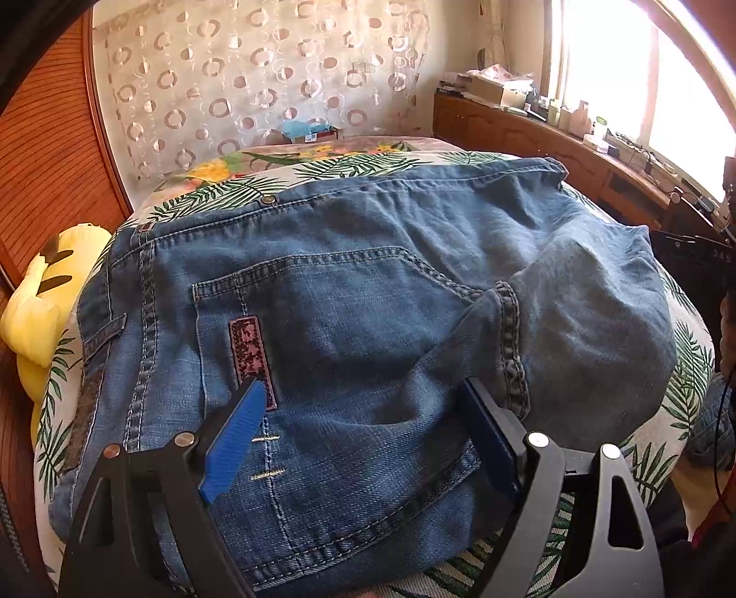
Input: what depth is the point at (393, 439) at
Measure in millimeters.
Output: around 94 mm
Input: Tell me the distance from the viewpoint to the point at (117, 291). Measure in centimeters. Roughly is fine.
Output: around 13 cm
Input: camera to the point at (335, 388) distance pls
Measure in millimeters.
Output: around 111 mm
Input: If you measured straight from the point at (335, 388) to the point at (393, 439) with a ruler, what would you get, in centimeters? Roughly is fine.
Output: around 3 cm
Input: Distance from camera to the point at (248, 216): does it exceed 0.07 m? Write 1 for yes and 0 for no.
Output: 1
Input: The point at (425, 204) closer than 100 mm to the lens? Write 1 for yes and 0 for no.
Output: 0
